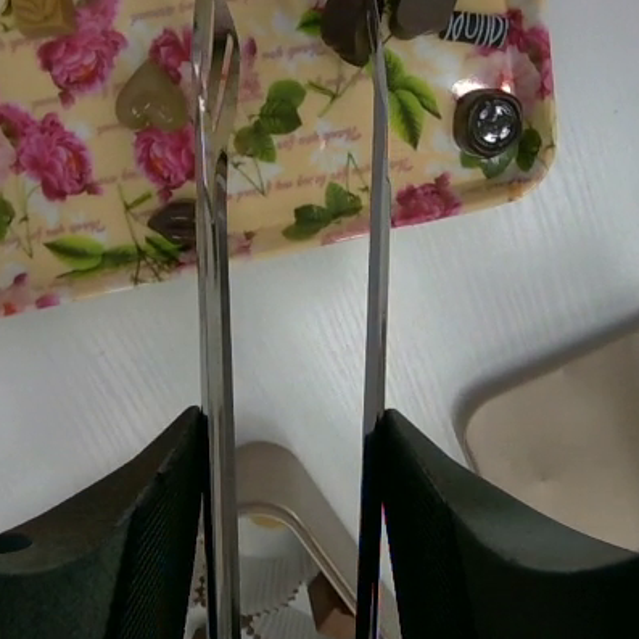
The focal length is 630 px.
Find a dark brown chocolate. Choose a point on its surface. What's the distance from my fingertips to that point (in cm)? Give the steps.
Where the fingertips would meet: at (291, 425), depth ≈ 14.9 cm
Dark brown chocolate: at (348, 15), depth ≈ 23.4 cm
Forward = object depth - fingertip depth = 23.4 - 14.9 = 8.5 cm
Right of the fingertips ≈ 1.9 cm
Down from the fingertips ≈ -14.2 cm
Distance = √(forward² + right² + down²) = √(8.5² + 1.9² + (-14.2)²) = 16.7 cm
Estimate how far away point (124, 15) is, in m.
0.246
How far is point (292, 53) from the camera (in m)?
0.253
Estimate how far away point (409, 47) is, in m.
0.254
